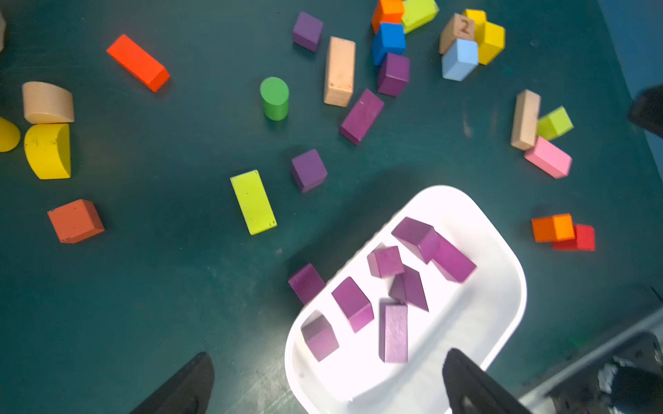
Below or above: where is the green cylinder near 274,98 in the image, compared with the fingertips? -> Above.
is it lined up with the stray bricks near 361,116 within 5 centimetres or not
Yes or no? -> No.
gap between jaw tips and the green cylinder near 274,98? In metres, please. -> 0.235 metres.
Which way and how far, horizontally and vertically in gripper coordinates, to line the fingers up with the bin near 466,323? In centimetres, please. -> Right by 16.5 centimetres / down by 13.3 centimetres.
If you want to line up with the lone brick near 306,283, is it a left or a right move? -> Left.
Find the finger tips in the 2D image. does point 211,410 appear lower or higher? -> Lower.
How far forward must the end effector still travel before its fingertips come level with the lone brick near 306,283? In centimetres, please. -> 12.3 centimetres.
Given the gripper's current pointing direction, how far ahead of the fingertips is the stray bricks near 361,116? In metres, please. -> 0.240 metres.
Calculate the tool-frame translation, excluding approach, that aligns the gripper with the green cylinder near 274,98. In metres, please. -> Left by 0.055 metres / up by 0.088 metres.
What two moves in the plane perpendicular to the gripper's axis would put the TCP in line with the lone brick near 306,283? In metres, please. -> Left by 0.021 metres / down by 0.069 metres.
